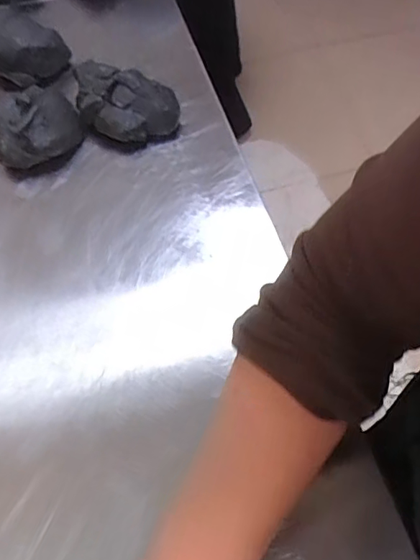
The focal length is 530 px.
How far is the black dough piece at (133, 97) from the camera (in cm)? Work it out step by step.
Edge pixels: (76, 95), (180, 117)
Actual span ≈ 10.5 cm
Span in the image = √((180 - 76)² + (117 - 95)²) = 106 px
Distance = focal length · actual span / span in the image = 530 · 10.5 / 106 = 52.5 cm
